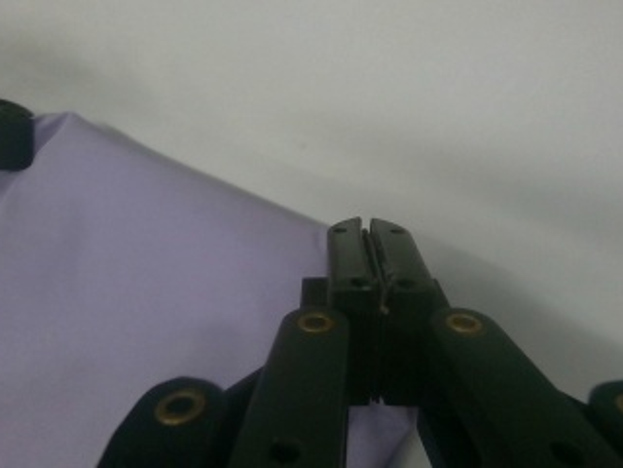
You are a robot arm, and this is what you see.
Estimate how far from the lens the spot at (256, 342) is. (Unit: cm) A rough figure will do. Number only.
12
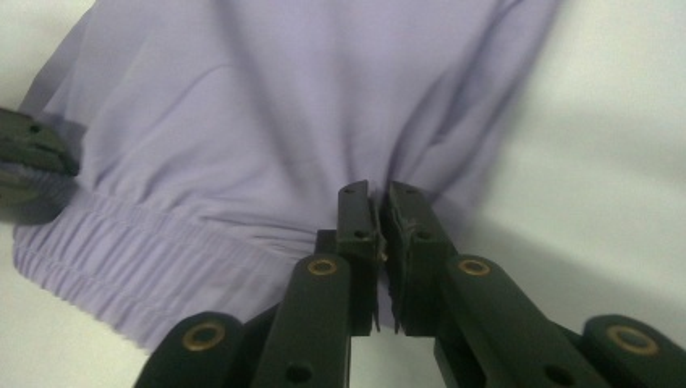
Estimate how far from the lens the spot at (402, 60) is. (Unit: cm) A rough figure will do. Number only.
12
